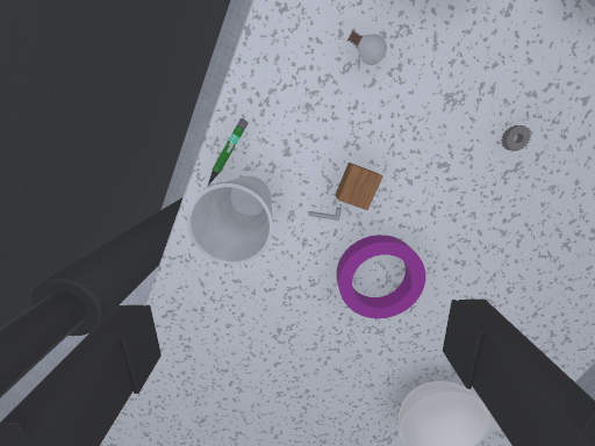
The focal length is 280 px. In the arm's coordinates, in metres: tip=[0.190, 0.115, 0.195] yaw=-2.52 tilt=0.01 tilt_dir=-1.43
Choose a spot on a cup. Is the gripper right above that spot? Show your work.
Cup: pixel (233, 220)
Going straight down, the gripper lands at: (297, 186)
Gap right in the picture: about -0.075 m
Gap up in the picture: about -0.030 m
Picture right, in the arm's axes = (cos(yaw), sin(yaw)) = (cos(-2.52), sin(-2.52)) = (-0.813, -0.582)
Picture up, in the arm's axes = (-sin(yaw), cos(yaw)) = (0.582, -0.813)
Move = gap right * picture right + gap up * picture up = -0.075 * (-0.813, -0.582) + (-0.030) * (0.582, -0.813) = (0.044, 0.068) m
Target = tip + move = (0.190, 0.115) + (0.044, 0.068) = (0.234, 0.183) m
Length of the move = sqrt(0.044^2 + 0.068^2) = 0.081 m
Lined up (within 0.02 m)? 0.081 >= 0.02, so no
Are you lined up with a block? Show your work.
Block: pixel (358, 186)
Going straight down, the gripper lands at: (297, 186)
Gap right in the picture: about 0.068 m
Gap up in the picture: about 0.004 m
Picture right, in the arm's axes = (cos(yaw), sin(yaw)) = (cos(-2.52), sin(-2.52)) = (-0.813, -0.582)
Picture up, in the arm's axes = (-sin(yaw), cos(yaw)) = (0.582, -0.813)
Move = gap right * picture right + gap up * picture up = 0.068 * (-0.813, -0.582) + 0.004 * (0.582, -0.813) = (-0.053, -0.043) m
Target = tip + move = (0.190, 0.115) + (-0.053, -0.043) = (0.137, 0.072) m
Length of the move = sqrt((-0.053)^2 + (-0.043)^2) = 0.068 m
Lined up (within 0.02 m)? 0.068 >= 0.02, so no
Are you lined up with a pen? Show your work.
Pen: pixel (228, 149)
Going straight down, the gripper lands at: (297, 186)
Gap right in the picture: about -0.077 m
Gap up in the picture: about 0.047 m
Picture right, in the arm's axes = (cos(yaw), sin(yaw)) = (cos(-2.52), sin(-2.52)) = (-0.813, -0.582)
Picture up, in the arm's axes = (-sin(yaw), cos(yaw)) = (0.582, -0.813)
Move = gap right * picture right + gap up * picture up = -0.077 * (-0.813, -0.582) + 0.047 * (0.582, -0.813) = (0.090, 0.007) m
Target = tip + move = (0.190, 0.115) + (0.090, 0.007) = (0.280, 0.122) m
Length of the move = sqrt(0.090^2 + 0.007^2) = 0.090 m
Lined up (within 0.02 m)? 0.090 >= 0.02, so no
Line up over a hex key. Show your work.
Hex key: pixel (327, 215)
Going straight down, the gripper lands at: (297, 186)
Gap right in the picture: about 0.036 m
Gap up in the picture: about -0.036 m
Picture right, in the arm's axes = (cos(yaw), sin(yaw)) = (cos(-2.52), sin(-2.52)) = (-0.813, -0.582)
Picture up, in the arm's axes = (-sin(yaw), cos(yaw)) = (0.582, -0.813)
Move = gap right * picture right + gap up * picture up = 0.036 * (-0.813, -0.582) + (-0.036) * (0.582, -0.813) = (-0.050, 0.008) m
Target = tip + move = (0.190, 0.115) + (-0.050, 0.008) = (0.140, 0.123) m
Length of the move = sqrt((-0.050)^2 + 0.008^2) = 0.051 m
Lined up to begin with (within 0.02 m)? 0.051 >= 0.02, so no
